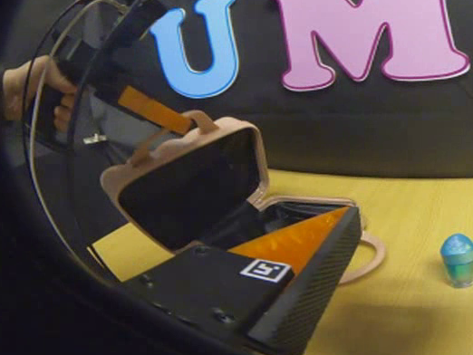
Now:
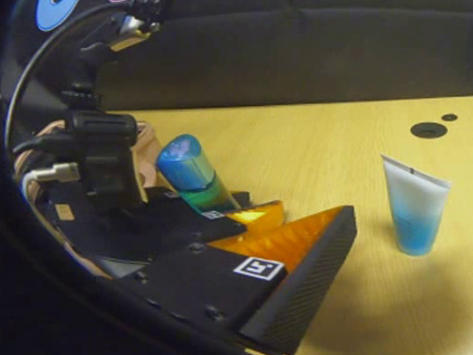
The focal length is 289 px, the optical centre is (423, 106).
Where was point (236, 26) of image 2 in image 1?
[426, 120]
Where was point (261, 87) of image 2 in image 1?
[443, 166]
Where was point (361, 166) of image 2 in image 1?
out of view
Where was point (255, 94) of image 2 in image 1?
[437, 171]
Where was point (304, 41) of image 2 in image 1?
out of view
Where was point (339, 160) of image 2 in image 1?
out of view
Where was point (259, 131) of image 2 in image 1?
[446, 206]
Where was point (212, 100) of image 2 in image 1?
[393, 174]
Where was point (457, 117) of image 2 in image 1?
out of view
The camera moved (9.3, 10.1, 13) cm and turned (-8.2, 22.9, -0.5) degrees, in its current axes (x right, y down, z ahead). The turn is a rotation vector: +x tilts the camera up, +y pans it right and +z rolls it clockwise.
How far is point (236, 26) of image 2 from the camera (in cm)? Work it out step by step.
Same point in image 1: (426, 120)
Lens distortion: too large to triangulate
Estimated depth ≈ 38.7 cm
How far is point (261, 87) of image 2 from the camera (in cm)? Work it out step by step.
Same point in image 1: (443, 166)
Lens distortion: too large to triangulate
Estimated depth ≈ 47.3 cm
